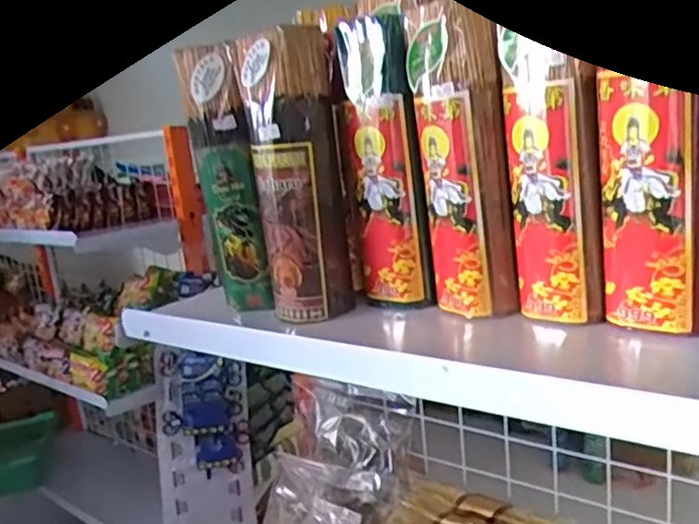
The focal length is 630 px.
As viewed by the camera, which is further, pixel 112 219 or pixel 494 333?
pixel 112 219

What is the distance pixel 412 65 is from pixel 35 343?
1.661 meters

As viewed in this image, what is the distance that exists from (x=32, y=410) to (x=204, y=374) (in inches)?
52.47

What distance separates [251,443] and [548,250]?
1.298 m

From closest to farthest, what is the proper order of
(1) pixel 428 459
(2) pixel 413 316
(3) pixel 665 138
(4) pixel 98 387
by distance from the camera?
(3) pixel 665 138
(2) pixel 413 316
(1) pixel 428 459
(4) pixel 98 387

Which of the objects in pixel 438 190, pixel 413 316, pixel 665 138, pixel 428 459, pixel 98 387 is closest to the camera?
pixel 665 138

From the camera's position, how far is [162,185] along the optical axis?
1.718 meters

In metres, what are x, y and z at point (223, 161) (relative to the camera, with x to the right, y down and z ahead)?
(-0.128, -0.102, 0.642)

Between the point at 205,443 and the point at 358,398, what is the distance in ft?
2.592

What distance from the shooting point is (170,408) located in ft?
5.246

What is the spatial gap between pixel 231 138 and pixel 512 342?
1.123 ft

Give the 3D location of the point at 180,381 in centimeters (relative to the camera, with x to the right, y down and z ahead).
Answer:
(-42.5, 30.1, 158.4)

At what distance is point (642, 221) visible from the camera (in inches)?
18.78

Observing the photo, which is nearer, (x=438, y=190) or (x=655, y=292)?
(x=655, y=292)

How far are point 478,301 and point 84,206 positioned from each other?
1286mm

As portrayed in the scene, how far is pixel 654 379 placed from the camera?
51.1 cm

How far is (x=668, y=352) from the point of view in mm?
500

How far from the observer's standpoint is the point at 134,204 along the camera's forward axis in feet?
5.514

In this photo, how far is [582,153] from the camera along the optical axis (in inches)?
20.14

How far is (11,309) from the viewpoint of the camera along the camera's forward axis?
2.566 meters

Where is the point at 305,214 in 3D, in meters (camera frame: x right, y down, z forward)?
(-0.042, -0.045, 0.602)

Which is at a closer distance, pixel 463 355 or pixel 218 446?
pixel 463 355

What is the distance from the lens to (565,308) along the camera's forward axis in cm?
53.5
